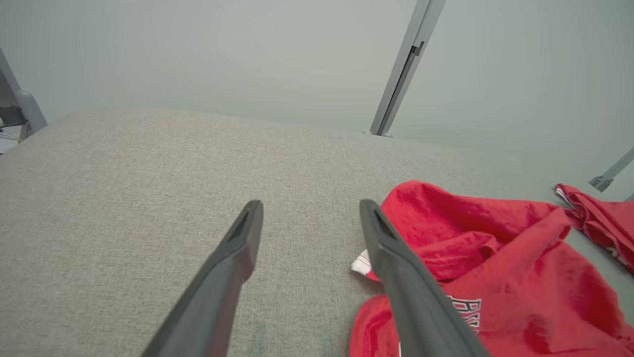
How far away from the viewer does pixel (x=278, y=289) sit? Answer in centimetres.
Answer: 18.9cm
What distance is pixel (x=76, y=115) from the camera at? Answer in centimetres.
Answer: 34.5cm
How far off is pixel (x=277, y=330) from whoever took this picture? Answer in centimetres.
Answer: 16.8cm
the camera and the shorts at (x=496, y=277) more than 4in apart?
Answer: yes
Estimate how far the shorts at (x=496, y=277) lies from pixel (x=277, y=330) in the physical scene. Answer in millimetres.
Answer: 152mm
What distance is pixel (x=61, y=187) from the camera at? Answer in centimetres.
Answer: 23.3cm
